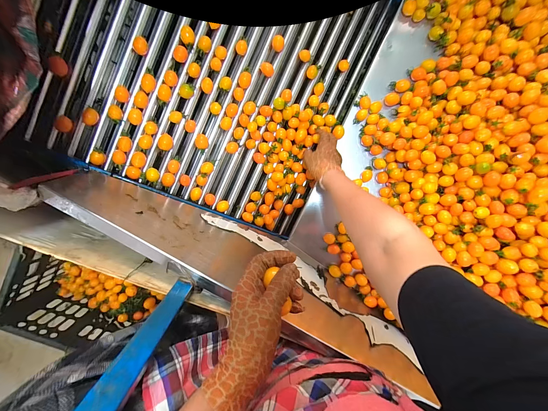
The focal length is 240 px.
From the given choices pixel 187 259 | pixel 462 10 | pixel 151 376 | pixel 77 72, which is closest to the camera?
pixel 151 376

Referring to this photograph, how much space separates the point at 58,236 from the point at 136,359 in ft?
1.014

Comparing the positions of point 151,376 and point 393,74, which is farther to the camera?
point 393,74

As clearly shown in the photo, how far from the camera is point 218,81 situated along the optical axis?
48.7 cm

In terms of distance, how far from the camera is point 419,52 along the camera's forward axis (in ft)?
1.685

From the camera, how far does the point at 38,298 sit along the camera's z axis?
67.6 cm

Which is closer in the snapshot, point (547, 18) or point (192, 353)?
point (192, 353)

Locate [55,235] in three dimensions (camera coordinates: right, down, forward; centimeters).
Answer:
(-36.4, 5.0, 39.5)

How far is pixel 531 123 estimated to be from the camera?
43.3cm

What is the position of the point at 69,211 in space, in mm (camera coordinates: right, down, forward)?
(-301, 8, 349)

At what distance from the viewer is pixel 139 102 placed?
1.459 ft

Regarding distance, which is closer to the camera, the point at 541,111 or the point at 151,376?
the point at 151,376

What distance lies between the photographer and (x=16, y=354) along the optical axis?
1217 mm

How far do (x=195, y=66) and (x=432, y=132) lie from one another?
499 millimetres

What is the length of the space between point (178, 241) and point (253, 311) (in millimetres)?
225

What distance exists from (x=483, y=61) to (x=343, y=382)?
0.622 m

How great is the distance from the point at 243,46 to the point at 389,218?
0.435 metres

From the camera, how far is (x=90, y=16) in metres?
0.405

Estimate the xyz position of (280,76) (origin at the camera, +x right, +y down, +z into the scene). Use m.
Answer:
(0.015, -0.290, 0.534)

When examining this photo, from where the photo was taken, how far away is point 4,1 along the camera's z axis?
0.236 meters

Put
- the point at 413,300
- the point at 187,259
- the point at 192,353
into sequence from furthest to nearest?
the point at 187,259, the point at 192,353, the point at 413,300

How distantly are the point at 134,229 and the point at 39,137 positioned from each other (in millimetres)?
248

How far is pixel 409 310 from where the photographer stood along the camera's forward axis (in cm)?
20.2
